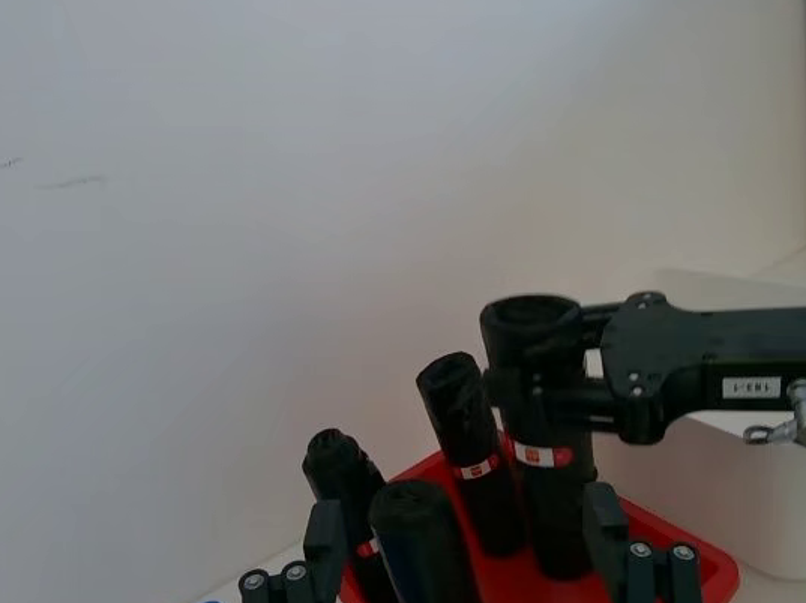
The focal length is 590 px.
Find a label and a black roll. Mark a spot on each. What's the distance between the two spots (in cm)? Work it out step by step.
Label: pixel (739, 389), depth ~ 23.1 cm
Black roll: pixel (415, 524), depth ~ 27.1 cm
Gap across the image ~ 14.5 cm
Depth gap = 27.1 - 23.1 = 4.0 cm
Distance = sqrt(gap across the image**2 + depth gap**2) = sqrt(14.5**2 + 4.0**2) = 15.0 cm
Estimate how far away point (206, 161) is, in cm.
44.6
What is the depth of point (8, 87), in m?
0.383
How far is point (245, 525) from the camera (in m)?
0.513
